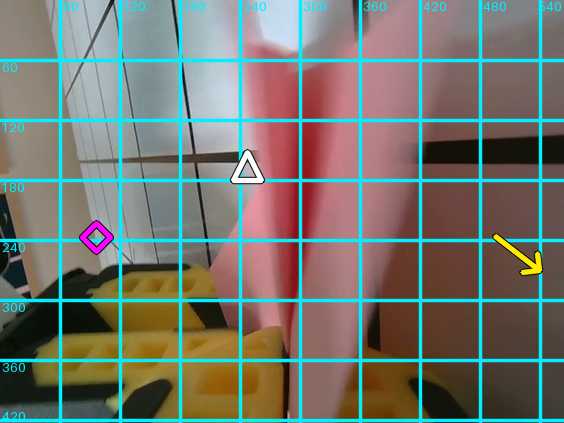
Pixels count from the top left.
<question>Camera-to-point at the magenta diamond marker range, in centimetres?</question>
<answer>59 centimeters.</answer>
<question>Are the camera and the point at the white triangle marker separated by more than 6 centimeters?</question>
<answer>Yes.</answer>
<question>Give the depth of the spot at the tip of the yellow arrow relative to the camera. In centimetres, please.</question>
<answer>5 centimeters.</answer>
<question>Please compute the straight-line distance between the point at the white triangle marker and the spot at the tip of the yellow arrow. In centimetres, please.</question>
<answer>9 centimeters.</answer>
